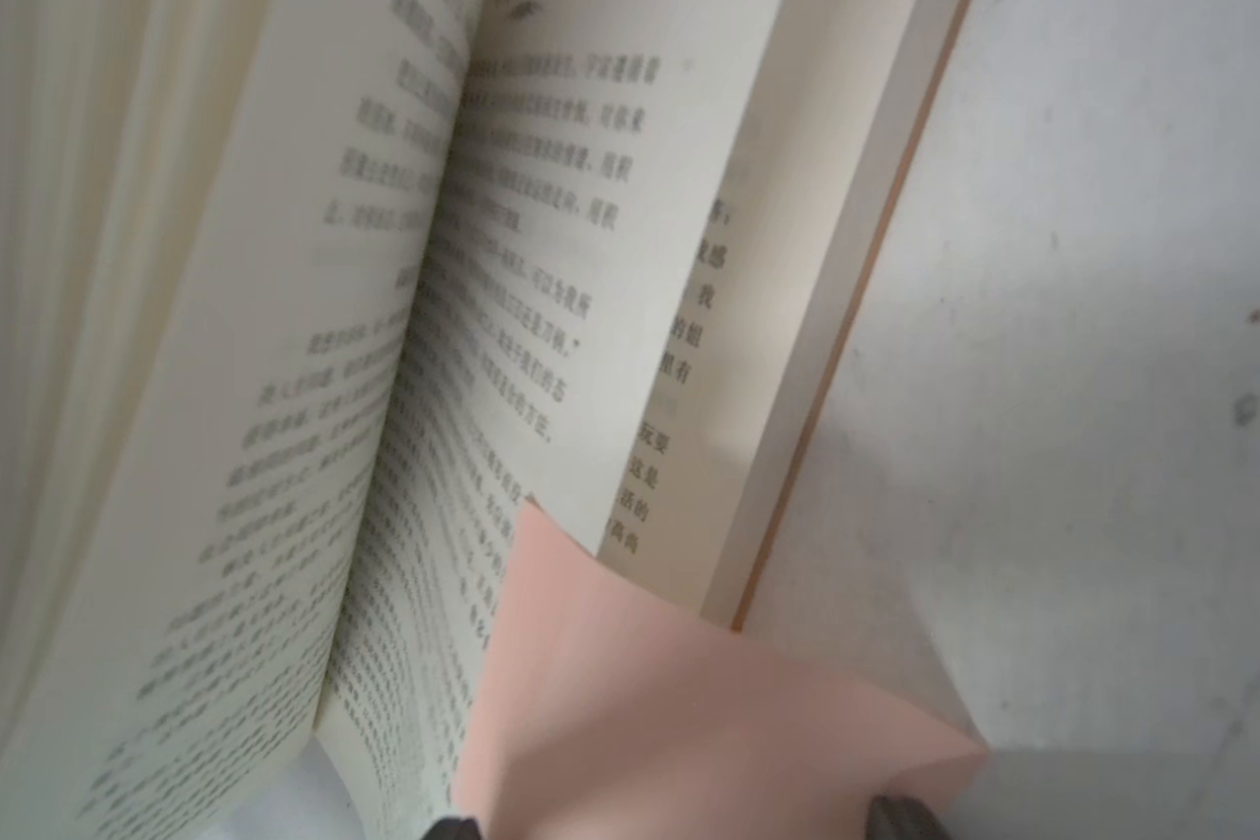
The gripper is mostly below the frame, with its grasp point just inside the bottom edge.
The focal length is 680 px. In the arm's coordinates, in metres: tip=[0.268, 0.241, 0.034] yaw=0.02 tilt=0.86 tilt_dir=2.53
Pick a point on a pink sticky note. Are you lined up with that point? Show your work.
Pink sticky note: at (682, 739)
Where the gripper would land, going straight down: (603, 824)
Offset right in the image ≈ 0.011 m
Offset up in the image ≈ 0.014 m
Image right, in the arm's axes = (cos(yaw), sin(yaw)) = (cos(0.02), sin(0.02)) = (1.000, 0.020)
Image up, in the arm's axes = (-sin(yaw), cos(yaw)) = (-0.020, 1.000)
Move = offset right × image right + offset up × image up = 0.011 × (1.000, 0.020) + 0.014 × (-0.020, 1.000) = (0.011, 0.014) m
Goal = tip + move = (0.268, 0.241) + (0.011, 0.014) = (0.279, 0.255) m
Distance to move = √(0.011² + 0.014²) = 0.018 m
Lined up (within 0.02 m)? 0.018 < 0.02, so yes
